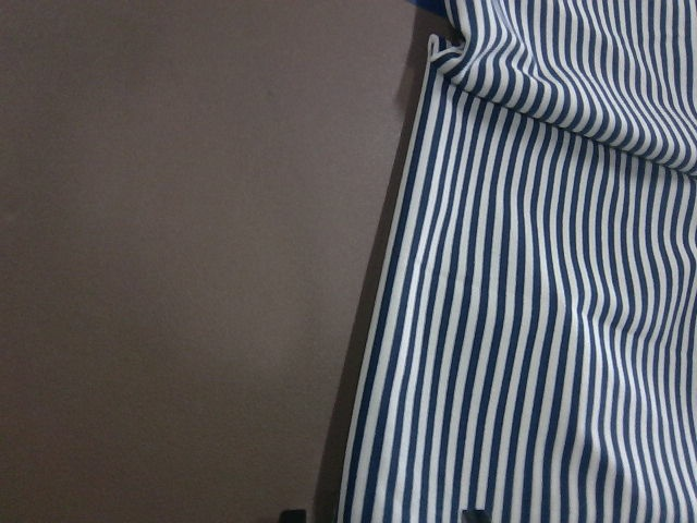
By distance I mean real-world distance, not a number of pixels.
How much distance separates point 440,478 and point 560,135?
0.14m

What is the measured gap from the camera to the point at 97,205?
0.16 m

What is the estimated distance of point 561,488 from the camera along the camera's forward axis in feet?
0.59

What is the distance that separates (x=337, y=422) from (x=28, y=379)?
0.09m

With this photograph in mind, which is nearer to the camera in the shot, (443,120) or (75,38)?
(75,38)

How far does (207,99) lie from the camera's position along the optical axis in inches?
6.85

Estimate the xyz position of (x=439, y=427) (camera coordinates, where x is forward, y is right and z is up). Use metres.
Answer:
(0.172, 0.031, -0.055)

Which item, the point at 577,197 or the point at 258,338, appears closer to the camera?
the point at 258,338

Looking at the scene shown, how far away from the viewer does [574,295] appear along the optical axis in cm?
19.1

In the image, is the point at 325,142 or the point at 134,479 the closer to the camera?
the point at 134,479

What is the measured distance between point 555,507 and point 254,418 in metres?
0.11

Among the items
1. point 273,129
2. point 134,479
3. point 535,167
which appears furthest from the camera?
point 535,167

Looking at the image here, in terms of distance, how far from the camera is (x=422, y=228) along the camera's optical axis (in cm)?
18.3

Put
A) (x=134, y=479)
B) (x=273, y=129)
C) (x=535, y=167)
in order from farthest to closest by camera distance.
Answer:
(x=535, y=167) > (x=273, y=129) > (x=134, y=479)

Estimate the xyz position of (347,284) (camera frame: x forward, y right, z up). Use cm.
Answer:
(17.6, 0.0, -0.7)

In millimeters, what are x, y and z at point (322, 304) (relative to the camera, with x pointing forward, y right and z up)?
(172, -9, -14)

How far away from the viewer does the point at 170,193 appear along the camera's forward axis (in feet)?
0.54

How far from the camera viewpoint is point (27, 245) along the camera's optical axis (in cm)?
15.0

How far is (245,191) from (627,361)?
0.16 m

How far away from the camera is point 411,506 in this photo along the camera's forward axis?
0.536ft

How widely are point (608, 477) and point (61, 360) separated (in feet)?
0.61

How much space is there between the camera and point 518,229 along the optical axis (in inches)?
7.66

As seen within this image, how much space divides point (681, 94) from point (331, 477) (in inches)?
8.93
